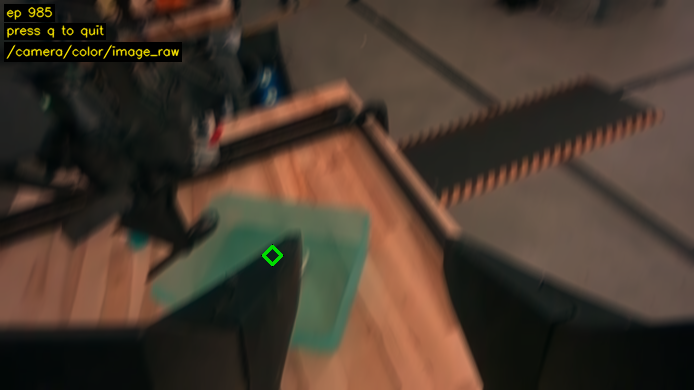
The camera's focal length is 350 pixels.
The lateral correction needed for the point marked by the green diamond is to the left.
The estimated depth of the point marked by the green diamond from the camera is 89mm.
